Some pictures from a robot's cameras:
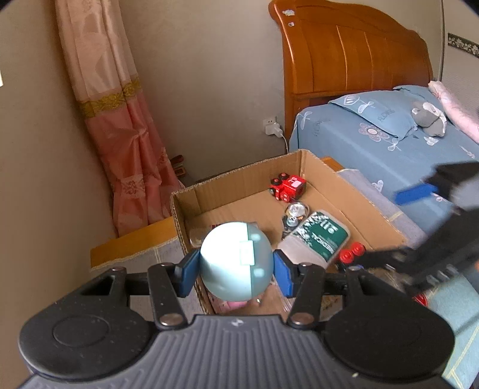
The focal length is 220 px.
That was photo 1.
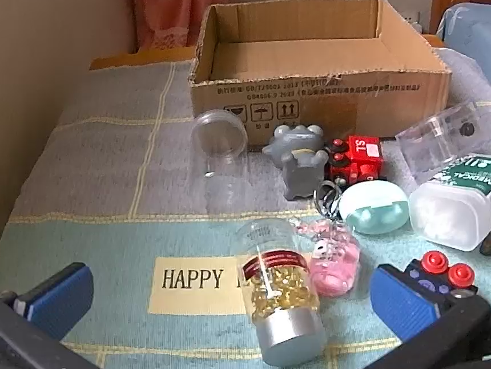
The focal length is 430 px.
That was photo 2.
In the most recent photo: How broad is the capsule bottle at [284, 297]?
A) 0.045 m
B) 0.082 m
A
